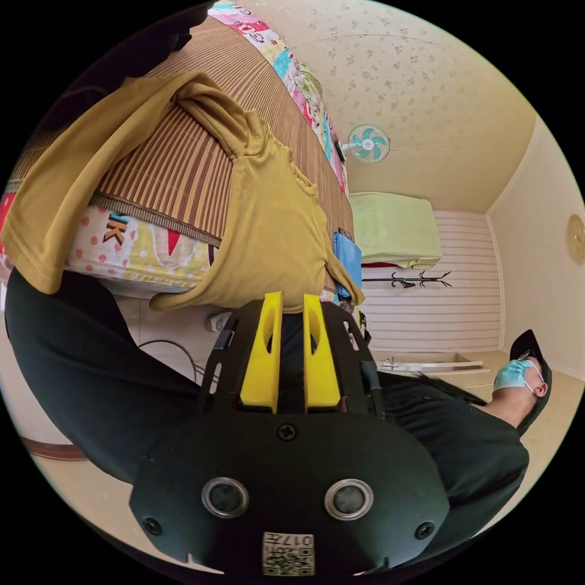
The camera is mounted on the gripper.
Guess how far pixel (x=418, y=218) is from the lens. Use a full sentence. In camera coordinates, pixel (x=418, y=218) has a depth of 2.16 metres.
What's the range from the camera to pixel (x=185, y=358)? Use a full sentence. Relative to the camera, pixel (x=185, y=358) sits at a depth of 0.89 metres.
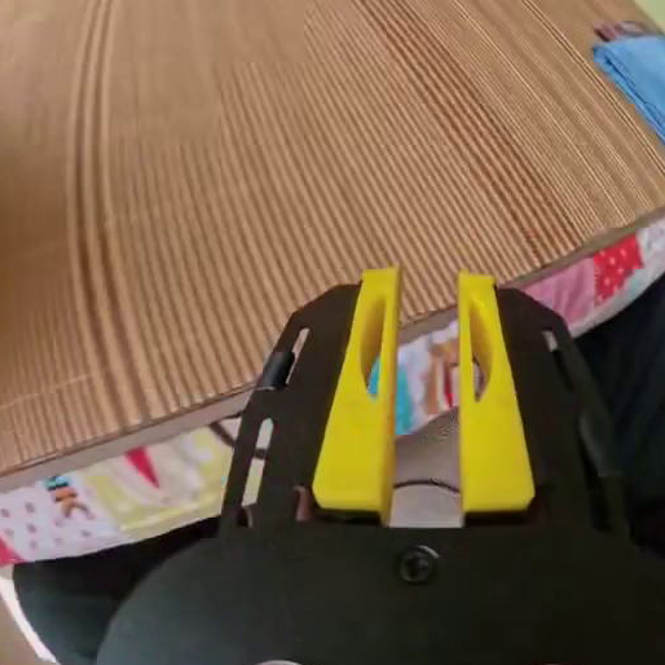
Guess how far pixel (x=122, y=386) is from the lens. Use a full sentence. In camera coordinates, pixel (x=122, y=386) has a depth of 0.26 metres.
What's the range from the camera to pixel (x=595, y=52)? Use a full sentence. Relative to the camera, pixel (x=595, y=52) sits at a depth of 0.47 metres.
